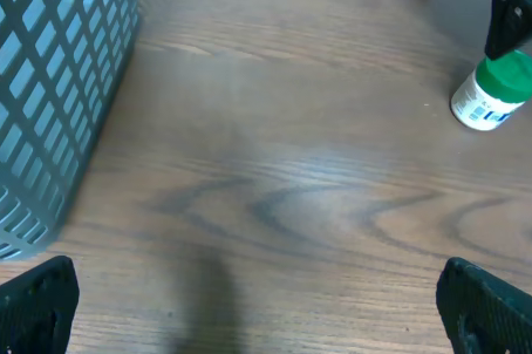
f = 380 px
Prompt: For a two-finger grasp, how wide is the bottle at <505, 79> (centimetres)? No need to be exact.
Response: 6 centimetres

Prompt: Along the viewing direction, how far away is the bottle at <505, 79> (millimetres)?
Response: 421 millimetres

